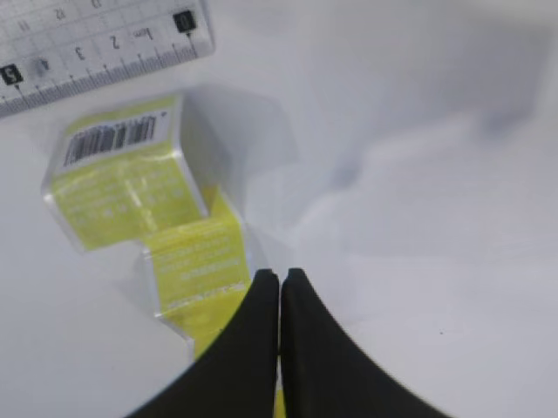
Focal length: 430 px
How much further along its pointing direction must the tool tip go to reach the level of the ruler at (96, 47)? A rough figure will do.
3 centimetres
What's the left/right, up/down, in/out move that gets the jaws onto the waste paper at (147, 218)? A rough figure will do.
3 centimetres left, 2 centimetres up, 0 centimetres back
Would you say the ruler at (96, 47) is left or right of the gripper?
left
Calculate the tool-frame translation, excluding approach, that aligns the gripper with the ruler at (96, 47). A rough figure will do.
5 centimetres left, 6 centimetres up
